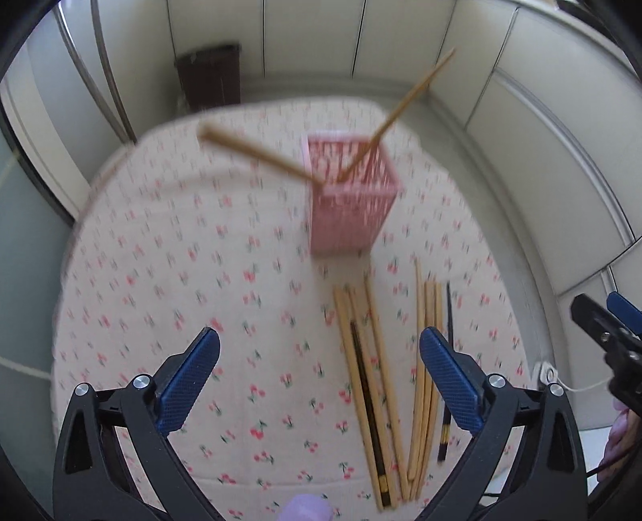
- What's the z-distance of the cherry-print tablecloth located at (161, 281) from the camera?
A. 12.8 cm
B. 6.9 cm
C. 43.5 cm
D. 23.6 cm
- D.
- What's the z-distance of the pink perforated plastic holder located at (349, 209) from the camera?
A. 19.6 cm
B. 5.2 cm
C. 38.1 cm
D. 10.1 cm
- A.
- What's the z-distance of pixel (232, 337) from the camera?
A. 11.1 cm
B. 21.8 cm
- B.
- What's the z-distance of pixel (453, 69) from the camera?
A. 143.3 cm
B. 36.9 cm
C. 72.7 cm
D. 282.4 cm
- C.
- What's the z-distance of pixel (387, 192) from the camera?
A. 18.0 cm
B. 41.7 cm
C. 11.8 cm
D. 27.4 cm
- A.
- What's the z-distance of pixel (304, 439) from the camera?
A. 18.0 cm
B. 31.3 cm
- A.
- Can you tell me which is farther away, pixel (189, 191) or pixel (488, 238)?
A. pixel (488, 238)
B. pixel (189, 191)
- A.
